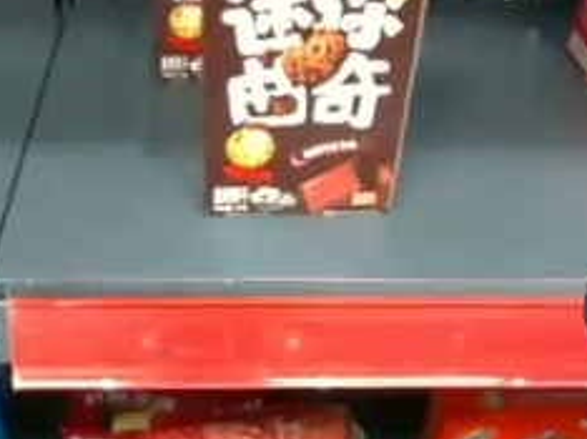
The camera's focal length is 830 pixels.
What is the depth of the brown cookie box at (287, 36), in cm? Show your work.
Actual size ≈ 9.7 cm
Endpoints: (206, 36), (420, 36)
Size in pixels = 420 - 206 = 214 px
Depth = focal length * actual size / size in pixels = 830 * 9.7 / 214 = 37.6 cm
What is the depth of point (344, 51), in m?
0.381
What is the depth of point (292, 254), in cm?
39.1
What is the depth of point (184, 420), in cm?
69.7
